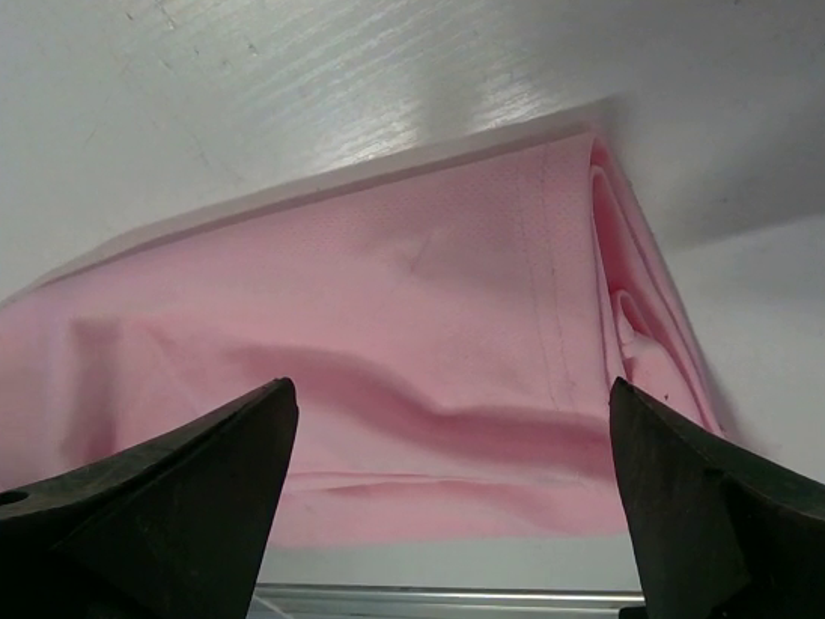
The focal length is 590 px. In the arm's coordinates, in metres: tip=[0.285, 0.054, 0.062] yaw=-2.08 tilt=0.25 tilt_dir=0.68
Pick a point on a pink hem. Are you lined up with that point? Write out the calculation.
Pink hem: at (429, 294)
Going straight down, the gripper lands at: (492, 272)
Gap right in the image ≈ -0.021 m
Gap up in the image ≈ -0.014 m
Image right, in the arm's axes = (cos(yaw), sin(yaw)) = (cos(-2.08), sin(-2.08)) = (-0.487, -0.873)
Image up, in the arm's axes = (-sin(yaw), cos(yaw)) = (0.873, -0.487)
Move = gap right × image right + gap up × image up = -0.021 × (-0.487, -0.873) + (-0.014) × (0.873, -0.487) = (-0.002, 0.025) m
Goal = tip + move = (0.285, 0.054) + (-0.002, 0.025) = (0.283, 0.079) m
Length of the move = √((-0.002)² + 0.025²) = 0.025 m
Lined up (within 0.02 m)? 0.025 ≥ 0.02, so no
